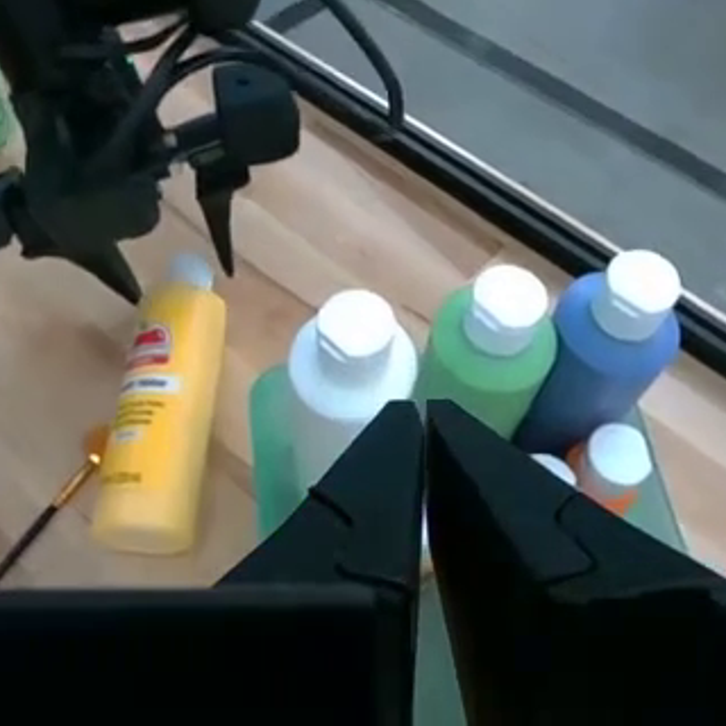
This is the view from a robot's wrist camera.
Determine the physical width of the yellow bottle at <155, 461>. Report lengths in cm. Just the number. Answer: 4.6
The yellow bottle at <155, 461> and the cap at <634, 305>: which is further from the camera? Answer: yellow bottle
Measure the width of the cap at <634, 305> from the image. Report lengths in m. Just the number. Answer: 0.025
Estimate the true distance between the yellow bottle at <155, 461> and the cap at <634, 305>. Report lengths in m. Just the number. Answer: 0.223
